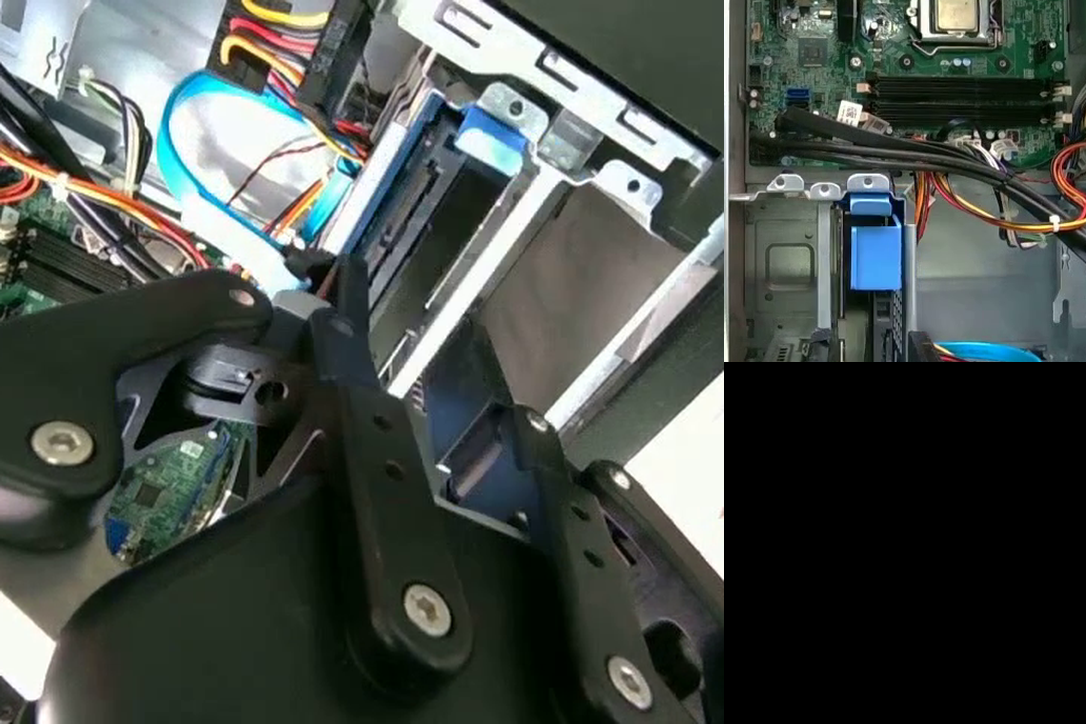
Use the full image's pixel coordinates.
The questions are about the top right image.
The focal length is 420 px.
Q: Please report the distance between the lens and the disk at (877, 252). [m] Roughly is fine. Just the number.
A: 0.17
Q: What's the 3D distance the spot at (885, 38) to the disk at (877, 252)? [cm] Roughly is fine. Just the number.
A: 20
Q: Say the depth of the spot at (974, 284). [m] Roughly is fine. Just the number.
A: 0.34
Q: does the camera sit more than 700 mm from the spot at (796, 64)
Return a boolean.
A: false
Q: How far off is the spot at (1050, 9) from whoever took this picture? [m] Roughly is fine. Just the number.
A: 0.34
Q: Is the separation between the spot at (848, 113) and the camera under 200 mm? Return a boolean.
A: false
